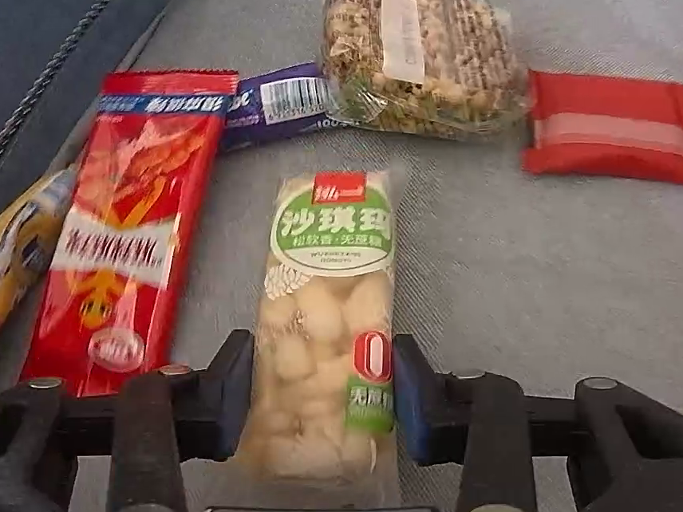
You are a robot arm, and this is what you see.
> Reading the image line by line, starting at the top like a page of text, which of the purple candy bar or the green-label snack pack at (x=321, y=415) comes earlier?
The purple candy bar
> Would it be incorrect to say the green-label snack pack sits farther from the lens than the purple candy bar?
Yes
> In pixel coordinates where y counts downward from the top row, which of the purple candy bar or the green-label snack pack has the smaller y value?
The purple candy bar
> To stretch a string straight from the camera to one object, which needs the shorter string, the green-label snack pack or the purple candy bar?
The green-label snack pack
